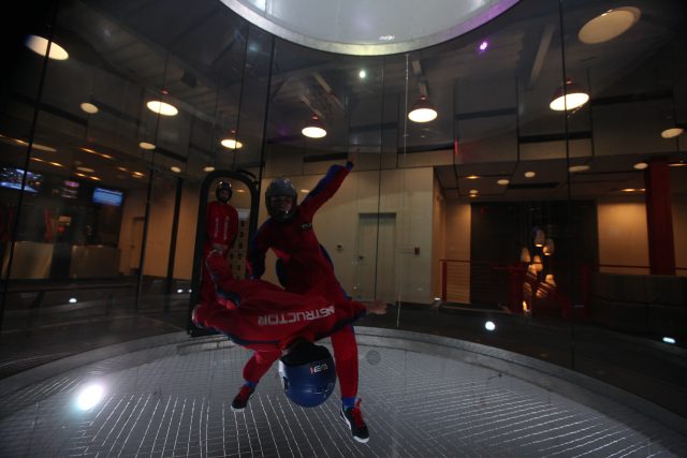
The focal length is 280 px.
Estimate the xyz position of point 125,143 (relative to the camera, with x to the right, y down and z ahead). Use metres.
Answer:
(-4.41, -1.73, 5.71)

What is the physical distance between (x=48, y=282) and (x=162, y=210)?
9.16ft

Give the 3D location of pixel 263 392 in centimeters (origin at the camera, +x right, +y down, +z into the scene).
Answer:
(-66, 135, 233)

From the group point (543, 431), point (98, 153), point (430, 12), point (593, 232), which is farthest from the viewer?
point (593, 232)

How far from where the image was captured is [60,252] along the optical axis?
5484mm

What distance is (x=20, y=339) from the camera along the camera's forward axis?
11.3 ft

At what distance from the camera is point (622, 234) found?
6.95 meters

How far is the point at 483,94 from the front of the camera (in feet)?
21.3

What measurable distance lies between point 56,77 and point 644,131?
430 inches

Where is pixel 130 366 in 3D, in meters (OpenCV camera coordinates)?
(-2.24, 1.44, 2.97)

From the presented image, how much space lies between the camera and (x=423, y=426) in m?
1.96

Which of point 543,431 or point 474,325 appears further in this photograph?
point 474,325

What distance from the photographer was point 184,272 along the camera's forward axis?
4211 millimetres

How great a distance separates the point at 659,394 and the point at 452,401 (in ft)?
6.55

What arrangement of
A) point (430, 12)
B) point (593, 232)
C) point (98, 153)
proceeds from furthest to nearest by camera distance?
1. point (593, 232)
2. point (98, 153)
3. point (430, 12)

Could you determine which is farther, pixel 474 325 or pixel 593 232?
pixel 593 232

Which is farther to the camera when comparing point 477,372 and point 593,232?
point 593,232

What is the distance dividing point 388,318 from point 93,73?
730cm

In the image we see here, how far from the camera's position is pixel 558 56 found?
17.7 feet

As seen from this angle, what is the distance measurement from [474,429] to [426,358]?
72.1 inches

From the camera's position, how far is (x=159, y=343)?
11.7 ft

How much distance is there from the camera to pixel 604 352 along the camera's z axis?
407 centimetres

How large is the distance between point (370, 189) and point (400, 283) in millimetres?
2528
